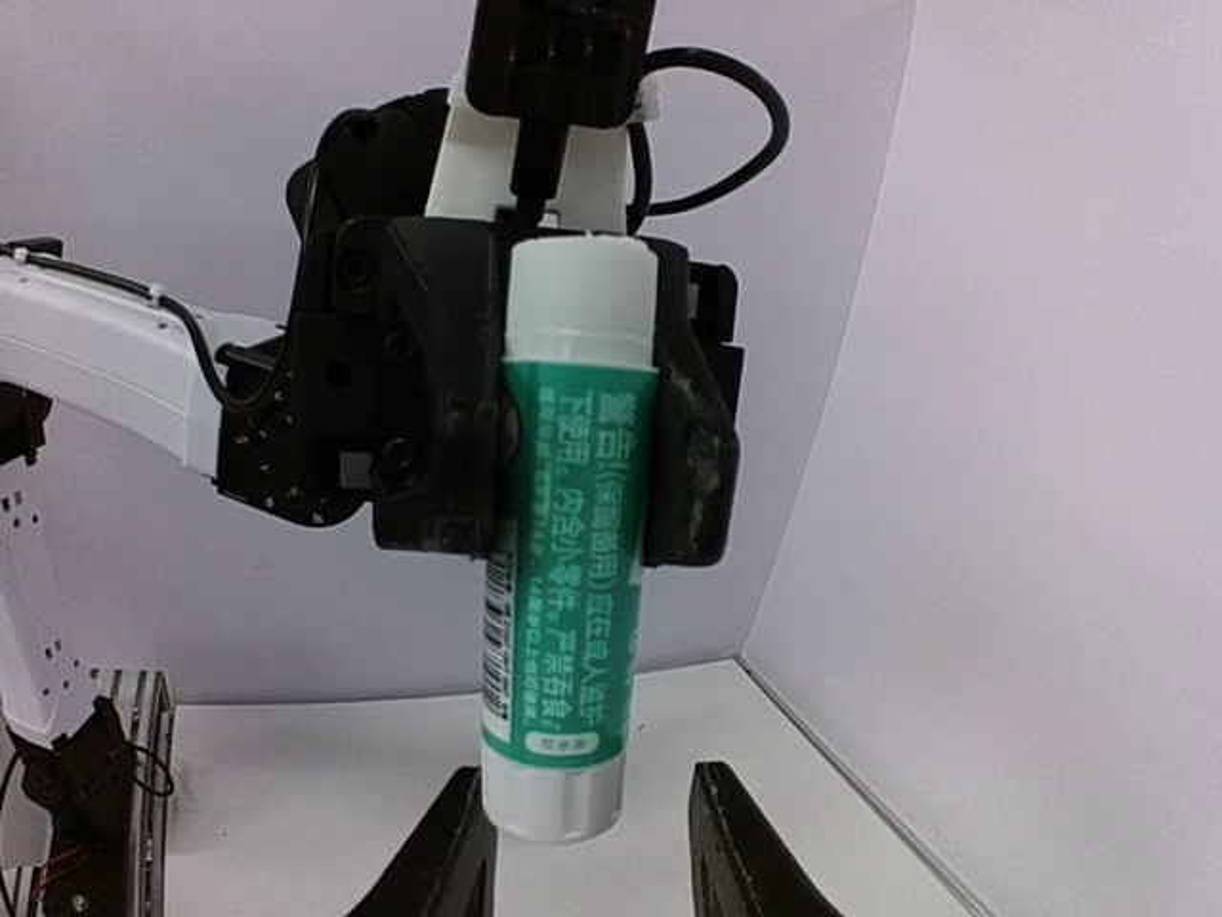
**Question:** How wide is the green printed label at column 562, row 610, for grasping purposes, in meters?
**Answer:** 0.017

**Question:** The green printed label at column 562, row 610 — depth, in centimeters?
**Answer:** 7.1

